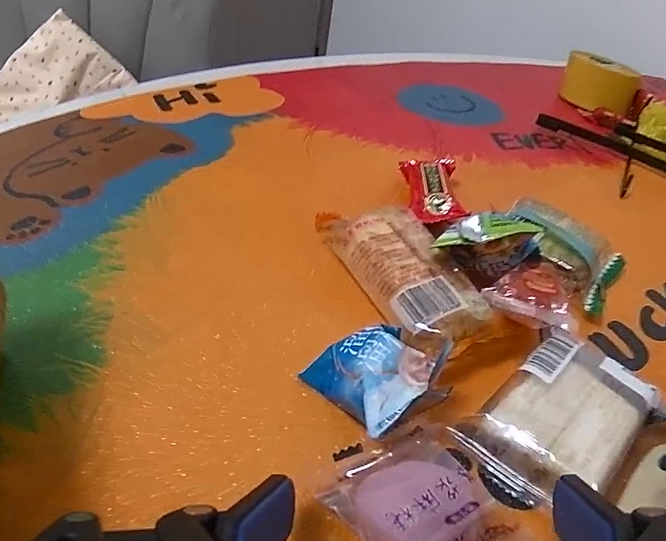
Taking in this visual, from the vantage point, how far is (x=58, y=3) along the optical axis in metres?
0.787

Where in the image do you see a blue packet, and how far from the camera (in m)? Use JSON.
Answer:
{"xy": [373, 378], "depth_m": 0.174}

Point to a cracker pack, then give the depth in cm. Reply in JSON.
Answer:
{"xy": [566, 414], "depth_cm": 17.4}

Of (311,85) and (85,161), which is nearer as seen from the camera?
(85,161)

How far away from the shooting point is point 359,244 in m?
0.247

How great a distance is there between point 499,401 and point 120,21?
0.939m

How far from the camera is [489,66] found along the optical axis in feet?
1.815

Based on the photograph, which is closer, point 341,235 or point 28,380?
point 28,380

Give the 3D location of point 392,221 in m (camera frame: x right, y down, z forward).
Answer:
(0.027, -0.023, 0.256)

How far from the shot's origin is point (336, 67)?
49.2 centimetres

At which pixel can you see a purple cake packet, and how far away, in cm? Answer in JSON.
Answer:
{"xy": [424, 517], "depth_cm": 14.2}

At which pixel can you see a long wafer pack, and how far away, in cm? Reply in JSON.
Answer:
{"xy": [402, 275], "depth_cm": 22.6}

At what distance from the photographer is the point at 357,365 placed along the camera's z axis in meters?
0.181

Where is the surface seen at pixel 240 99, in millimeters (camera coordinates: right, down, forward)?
(-76, -138, 420)

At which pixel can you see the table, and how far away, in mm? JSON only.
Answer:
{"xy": [161, 319], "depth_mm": 230}

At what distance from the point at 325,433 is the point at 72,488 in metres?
0.096

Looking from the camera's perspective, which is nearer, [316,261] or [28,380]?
[28,380]

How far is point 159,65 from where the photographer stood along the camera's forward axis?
34.15 inches

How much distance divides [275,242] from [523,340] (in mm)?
130

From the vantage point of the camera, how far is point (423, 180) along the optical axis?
0.301 m

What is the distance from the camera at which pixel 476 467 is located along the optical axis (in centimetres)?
17.7

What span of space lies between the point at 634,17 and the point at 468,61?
507mm
